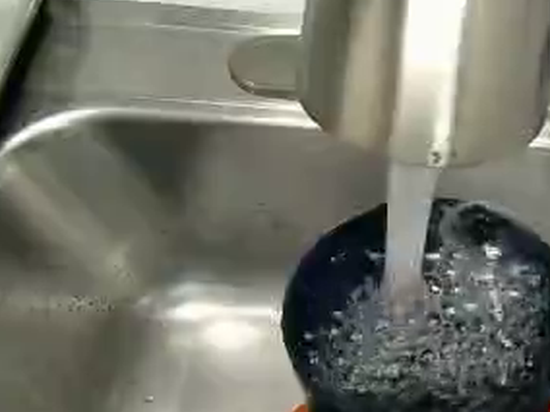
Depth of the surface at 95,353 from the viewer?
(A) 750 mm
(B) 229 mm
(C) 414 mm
(C) 414 mm
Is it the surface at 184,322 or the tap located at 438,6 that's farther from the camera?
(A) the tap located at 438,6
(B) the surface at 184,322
(B) the surface at 184,322
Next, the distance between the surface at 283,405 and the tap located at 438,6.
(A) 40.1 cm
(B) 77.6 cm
(A) 40.1 cm
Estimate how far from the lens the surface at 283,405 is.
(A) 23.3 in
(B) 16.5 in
(B) 16.5 in
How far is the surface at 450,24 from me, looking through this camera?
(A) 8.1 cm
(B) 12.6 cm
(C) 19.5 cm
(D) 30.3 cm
(A) 8.1 cm
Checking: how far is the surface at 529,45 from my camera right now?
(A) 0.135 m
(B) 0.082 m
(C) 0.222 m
(B) 0.082 m
